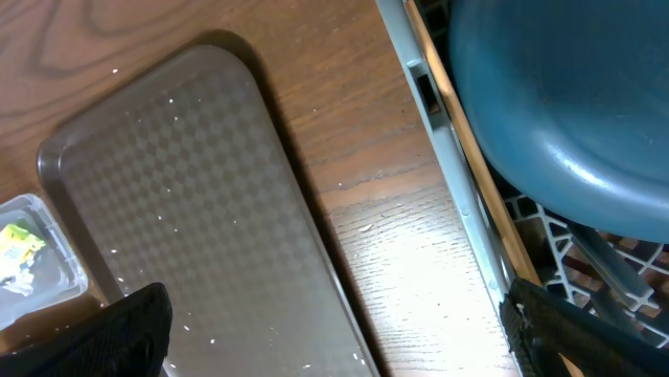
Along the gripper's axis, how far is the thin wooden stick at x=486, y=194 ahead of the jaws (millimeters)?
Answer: 90 mm.
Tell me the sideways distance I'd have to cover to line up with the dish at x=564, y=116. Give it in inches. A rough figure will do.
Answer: 4 in to the right.
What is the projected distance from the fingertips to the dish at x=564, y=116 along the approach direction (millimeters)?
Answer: 64 mm.
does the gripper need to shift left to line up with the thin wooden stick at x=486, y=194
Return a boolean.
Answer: False
